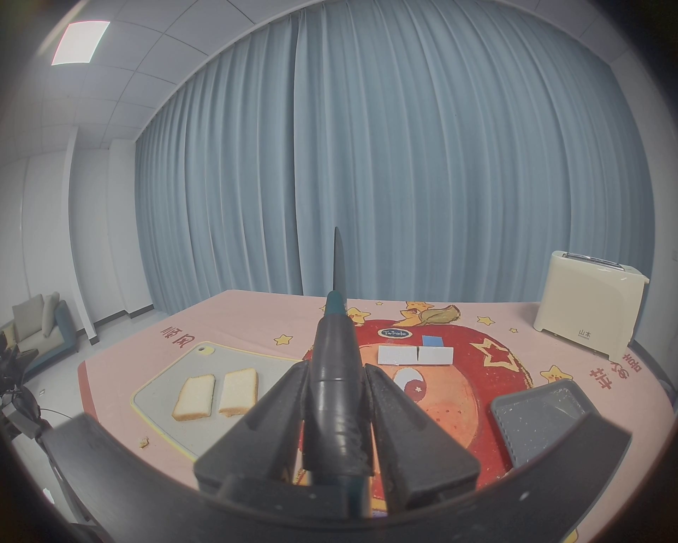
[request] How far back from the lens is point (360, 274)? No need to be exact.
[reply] 41 in
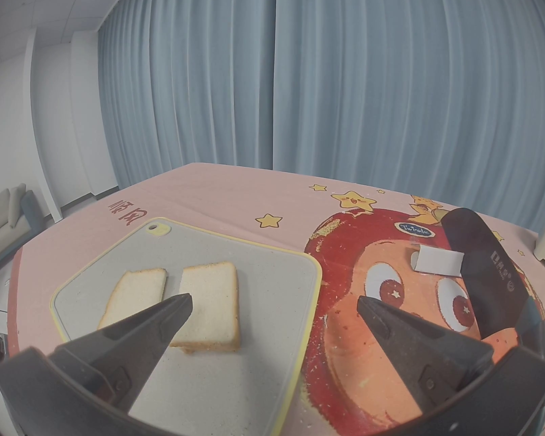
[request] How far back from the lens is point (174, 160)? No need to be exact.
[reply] 53 in
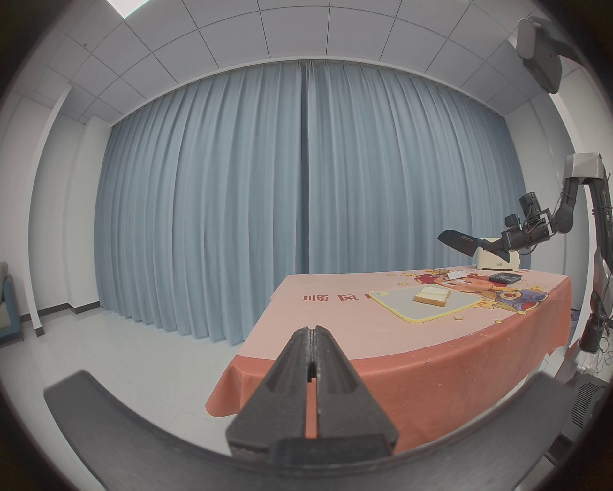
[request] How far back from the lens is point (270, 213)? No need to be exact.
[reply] 47 in
